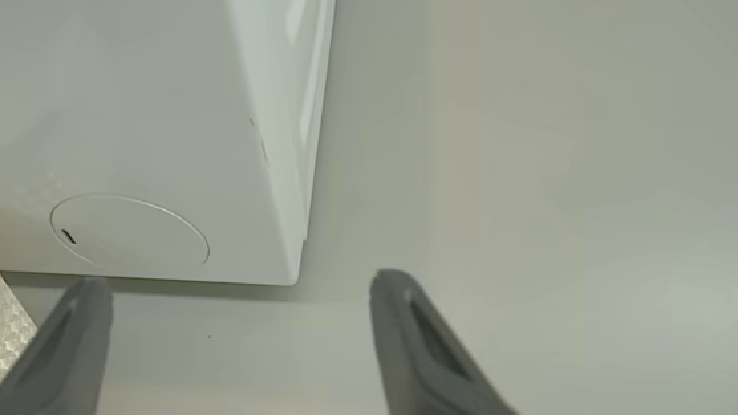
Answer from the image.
Please give distance of the surface at column 629, row 236 from the surface at column 709, row 161.
Answer: 4.0 inches
Find the distance between the surface at column 155, row 247 and the camera.
Answer: 16.5 inches
Give me the depth of the surface at column 629, row 236.
Answer: 20.4 inches
Between the surface at column 499, row 177 and the surface at column 175, row 337, what's closest to the camera?
Answer: the surface at column 175, row 337
Which object lies further away from the lens, the surface at column 609, row 308 or the surface at column 709, row 161?
Answer: the surface at column 709, row 161
How far off is the surface at column 150, row 366 from whoever took this picture?
Answer: 17.8 inches
